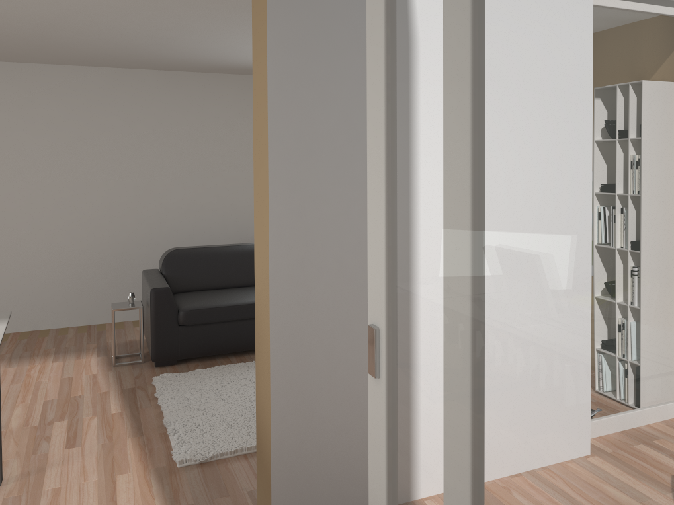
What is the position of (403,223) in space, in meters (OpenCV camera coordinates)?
(0.19, -0.08, 1.66)

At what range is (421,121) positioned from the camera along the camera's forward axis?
1.53m

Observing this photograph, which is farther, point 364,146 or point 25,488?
point 25,488

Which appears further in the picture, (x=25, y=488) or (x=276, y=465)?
(x=25, y=488)

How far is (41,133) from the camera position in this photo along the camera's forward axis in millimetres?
5625

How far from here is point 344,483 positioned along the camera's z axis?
111 inches

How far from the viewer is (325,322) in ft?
8.76

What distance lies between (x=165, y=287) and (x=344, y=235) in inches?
99.8

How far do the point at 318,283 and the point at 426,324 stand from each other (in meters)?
1.09

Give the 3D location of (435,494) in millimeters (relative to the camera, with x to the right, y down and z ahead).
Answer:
(258, 627, 1614)

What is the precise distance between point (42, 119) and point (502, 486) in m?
5.66

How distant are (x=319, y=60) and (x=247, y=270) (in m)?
3.33

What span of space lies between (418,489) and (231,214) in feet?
16.7

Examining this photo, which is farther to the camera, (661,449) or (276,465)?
(276,465)

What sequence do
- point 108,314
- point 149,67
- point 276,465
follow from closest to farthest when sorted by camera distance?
1. point 276,465
2. point 149,67
3. point 108,314

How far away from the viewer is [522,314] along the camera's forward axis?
4.02 feet

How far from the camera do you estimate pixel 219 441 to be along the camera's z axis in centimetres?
351

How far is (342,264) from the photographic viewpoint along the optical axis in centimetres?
266

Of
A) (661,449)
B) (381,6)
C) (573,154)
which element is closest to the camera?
(661,449)

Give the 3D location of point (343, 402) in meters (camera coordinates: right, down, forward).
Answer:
(0.03, 0.68, 2.76)

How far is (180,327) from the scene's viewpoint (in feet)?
15.8

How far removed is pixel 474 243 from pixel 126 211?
5328 millimetres

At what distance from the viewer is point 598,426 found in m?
1.07
